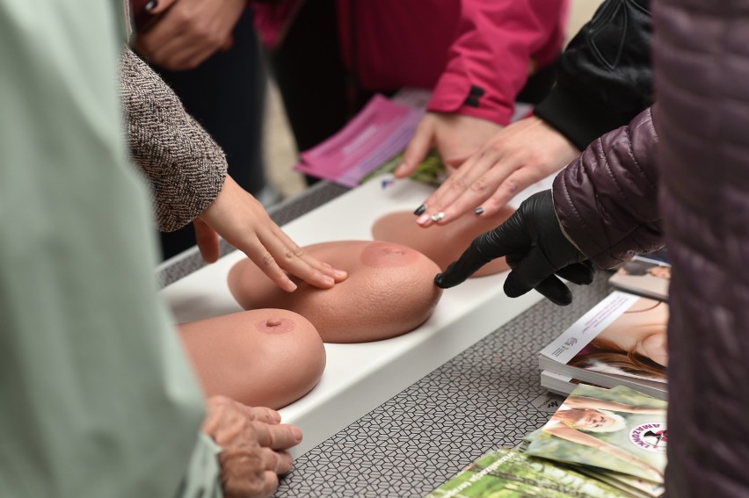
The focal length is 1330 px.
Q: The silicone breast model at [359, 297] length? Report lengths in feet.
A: 0.7 ft.
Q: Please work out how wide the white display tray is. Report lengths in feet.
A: 0.8 ft.
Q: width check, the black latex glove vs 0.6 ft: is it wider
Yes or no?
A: No.
